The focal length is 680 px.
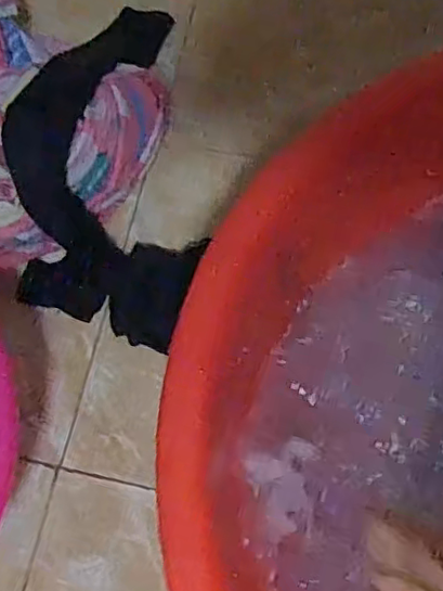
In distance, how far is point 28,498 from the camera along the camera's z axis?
0.501 meters

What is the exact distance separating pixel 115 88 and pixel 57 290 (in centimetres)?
17.0

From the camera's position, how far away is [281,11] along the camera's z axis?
2.275 ft

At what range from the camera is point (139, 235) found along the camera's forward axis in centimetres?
58.3

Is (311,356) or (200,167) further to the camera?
(200,167)

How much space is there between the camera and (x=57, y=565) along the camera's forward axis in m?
0.482

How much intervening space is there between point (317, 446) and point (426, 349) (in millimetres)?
106

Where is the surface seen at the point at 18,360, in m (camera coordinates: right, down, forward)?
(-0.162, 0.052, 0.536)

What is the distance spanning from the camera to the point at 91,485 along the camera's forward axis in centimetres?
50.6

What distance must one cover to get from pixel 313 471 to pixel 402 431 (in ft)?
0.222

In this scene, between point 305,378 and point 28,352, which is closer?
point 305,378

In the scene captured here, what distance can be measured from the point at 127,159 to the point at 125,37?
0.576 ft

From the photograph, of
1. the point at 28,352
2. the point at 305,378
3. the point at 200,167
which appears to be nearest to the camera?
the point at 305,378

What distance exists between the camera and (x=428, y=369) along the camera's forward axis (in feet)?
1.608

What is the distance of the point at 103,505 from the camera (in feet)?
1.638

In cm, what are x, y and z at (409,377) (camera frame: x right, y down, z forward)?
(13.2, 5.8, 48.9)

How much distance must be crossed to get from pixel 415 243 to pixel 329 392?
13.0 cm

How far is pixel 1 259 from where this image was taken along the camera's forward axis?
1.795ft

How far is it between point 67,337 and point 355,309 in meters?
0.229

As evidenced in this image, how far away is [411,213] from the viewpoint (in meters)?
0.522

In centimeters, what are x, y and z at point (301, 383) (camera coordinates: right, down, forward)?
(5.6, 6.2, 48.6)

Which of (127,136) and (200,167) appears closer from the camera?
(127,136)

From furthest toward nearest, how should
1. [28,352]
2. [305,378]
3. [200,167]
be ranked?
[200,167]
[28,352]
[305,378]
